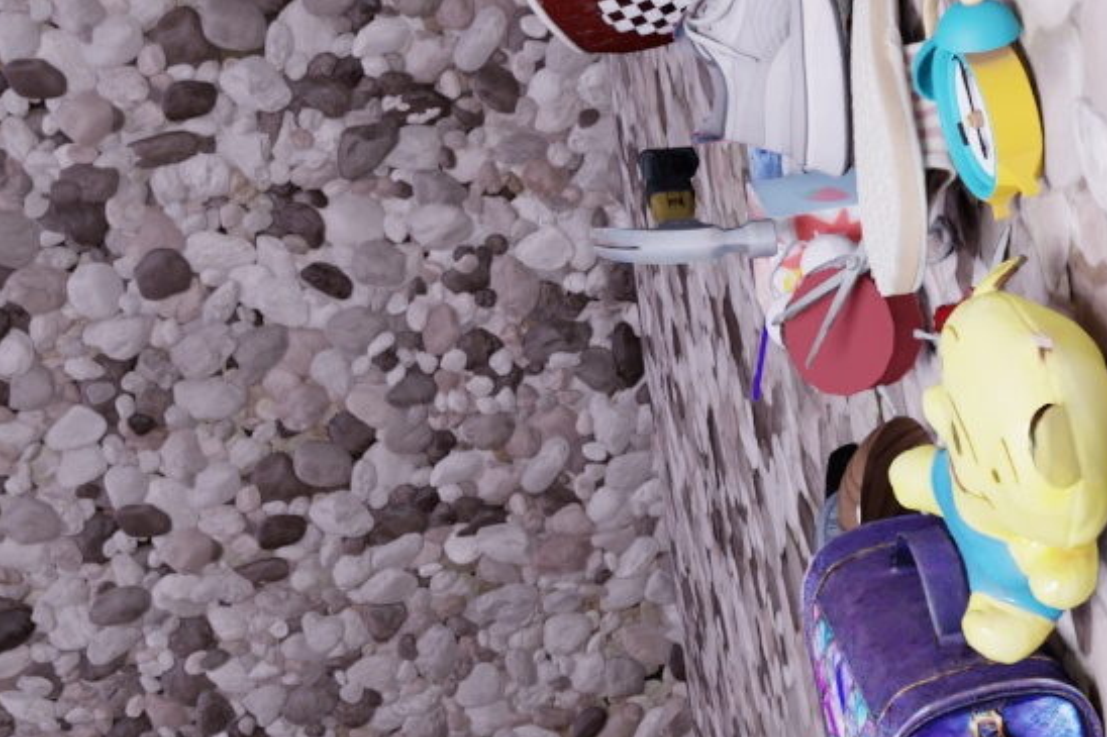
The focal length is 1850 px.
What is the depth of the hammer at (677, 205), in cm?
132.7
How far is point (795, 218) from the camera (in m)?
1.24
